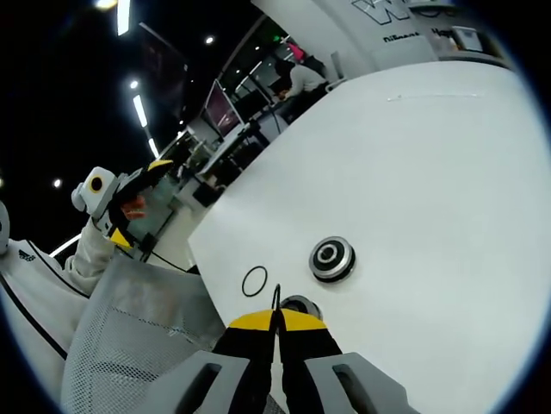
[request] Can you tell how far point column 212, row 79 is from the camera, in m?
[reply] 3.369 m.
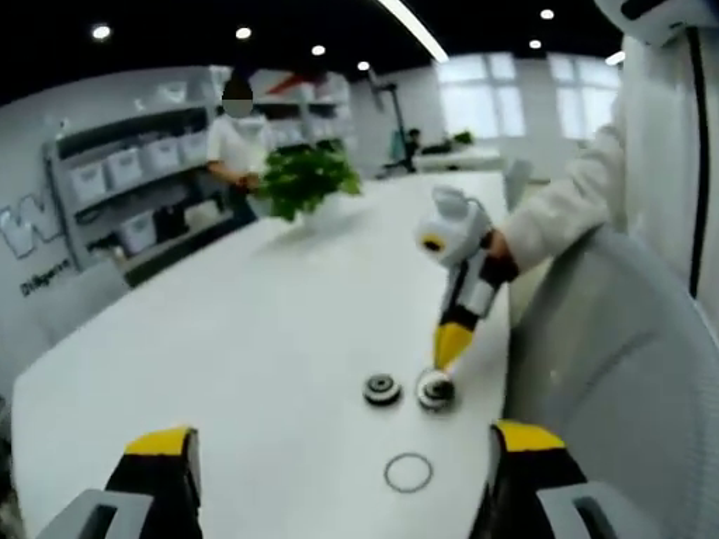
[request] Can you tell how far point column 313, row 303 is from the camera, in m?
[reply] 0.561 m.
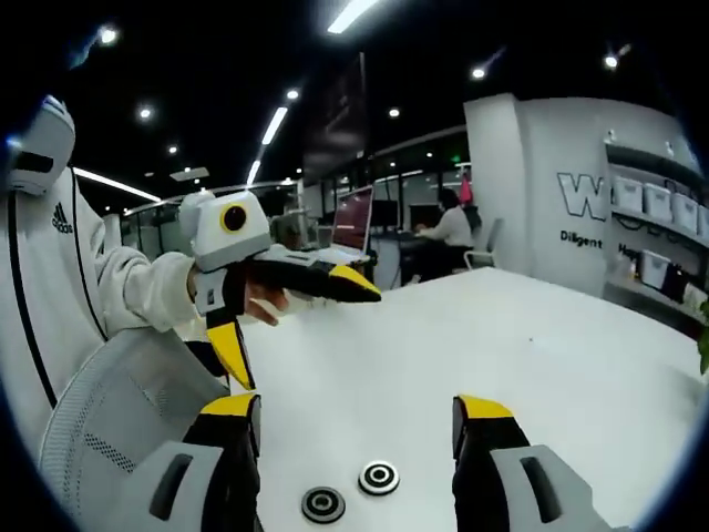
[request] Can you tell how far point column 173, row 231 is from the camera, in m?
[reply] 3.965 m.
